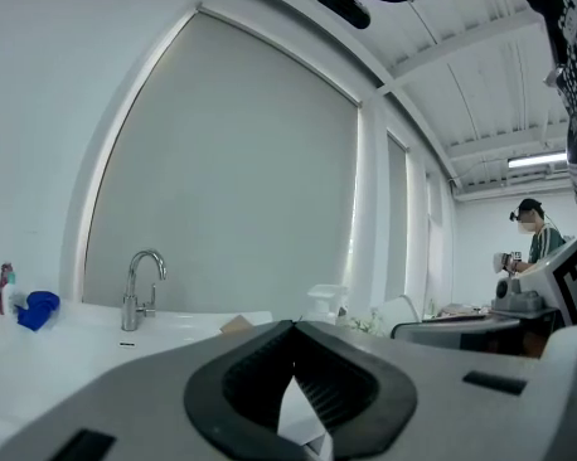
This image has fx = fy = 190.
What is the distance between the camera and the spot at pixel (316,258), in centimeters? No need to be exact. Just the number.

120

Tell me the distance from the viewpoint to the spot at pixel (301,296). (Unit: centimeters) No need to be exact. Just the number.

111

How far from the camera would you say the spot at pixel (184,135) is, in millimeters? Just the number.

767

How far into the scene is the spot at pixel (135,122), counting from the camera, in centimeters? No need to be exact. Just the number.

64

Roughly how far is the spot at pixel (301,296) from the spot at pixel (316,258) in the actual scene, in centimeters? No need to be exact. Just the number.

26

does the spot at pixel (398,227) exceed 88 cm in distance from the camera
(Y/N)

Y.

